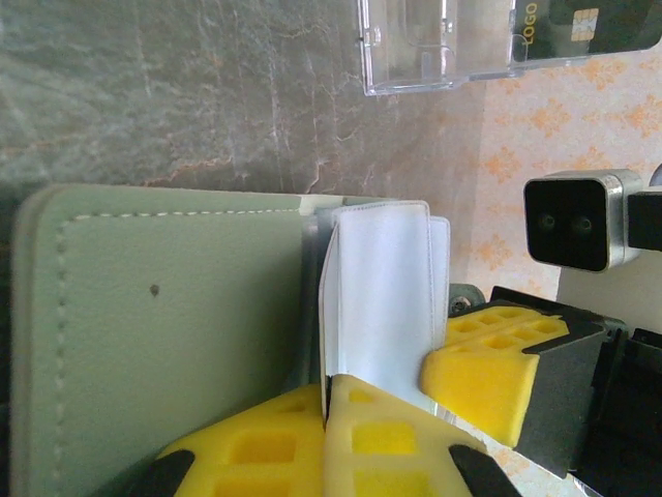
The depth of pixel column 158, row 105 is 6.5 centimeters.
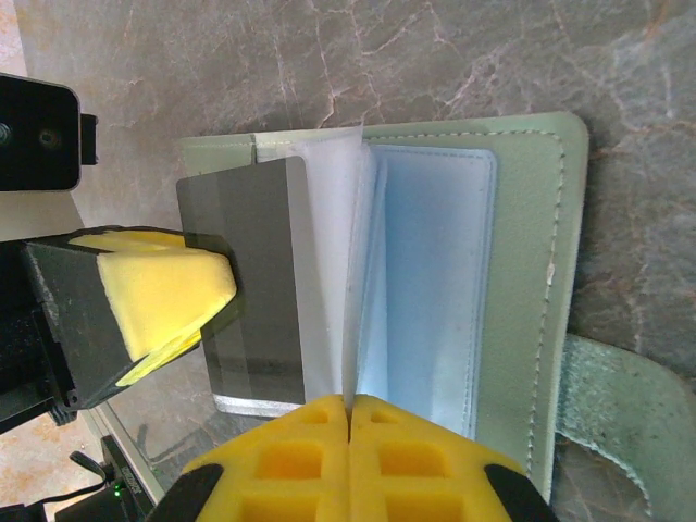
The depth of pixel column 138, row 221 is 27.1 centimeters.
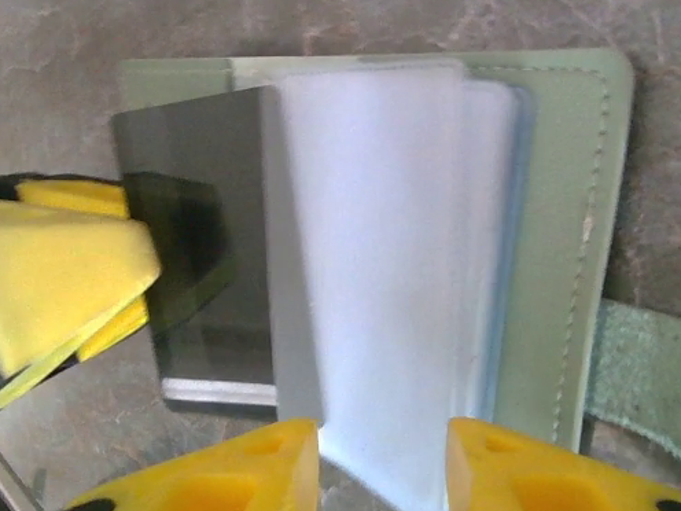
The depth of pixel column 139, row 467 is 25.4 centimeters.
